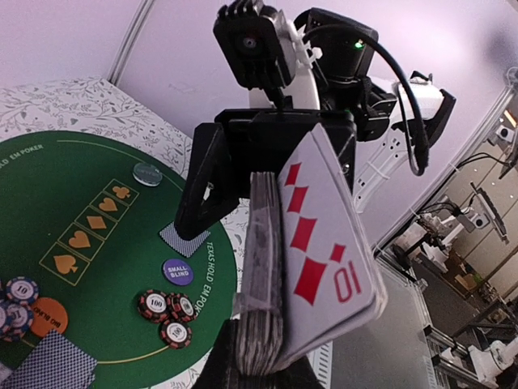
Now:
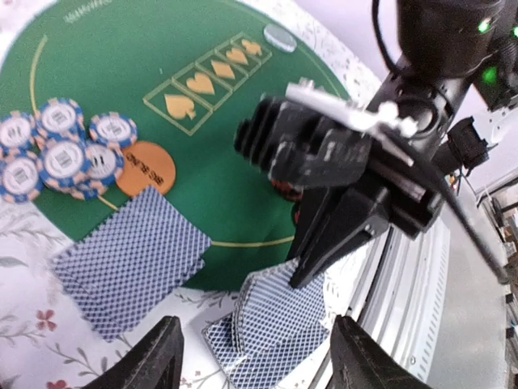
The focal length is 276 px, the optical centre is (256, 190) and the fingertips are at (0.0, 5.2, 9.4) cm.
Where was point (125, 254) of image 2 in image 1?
[44, 375]
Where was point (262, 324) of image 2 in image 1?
out of view
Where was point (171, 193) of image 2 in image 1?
[66, 332]
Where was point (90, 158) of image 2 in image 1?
[10, 314]
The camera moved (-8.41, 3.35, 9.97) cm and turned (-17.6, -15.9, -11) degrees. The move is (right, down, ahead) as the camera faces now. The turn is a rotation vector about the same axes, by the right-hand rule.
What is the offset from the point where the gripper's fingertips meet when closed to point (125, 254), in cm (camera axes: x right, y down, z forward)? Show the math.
Match in image 1: (44, 375)
Lens distortion: too large to triangulate
Depth ≈ 16.1 cm
Right of the camera ≈ -8.5 cm
Down from the camera ≈ 4.1 cm
Offset = (right, down, depth) − fingertips = (-8.5, 4.1, 16.1) − (0.0, 5.2, 9.4) = (-8.5, -1.1, 6.7) cm
Between the fingers? no
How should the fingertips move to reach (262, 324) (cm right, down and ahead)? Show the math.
Match in image 1: out of view, so can't triangulate
Depth ≈ 16.6 cm
Right of the camera ≈ 0.4 cm
Down from the camera ≈ 8.7 cm
Offset = (right, down, depth) − fingertips = (0.4, 8.7, 16.6) − (0.0, 5.2, 9.4) = (0.4, 3.5, 7.2) cm
Between the fingers? no
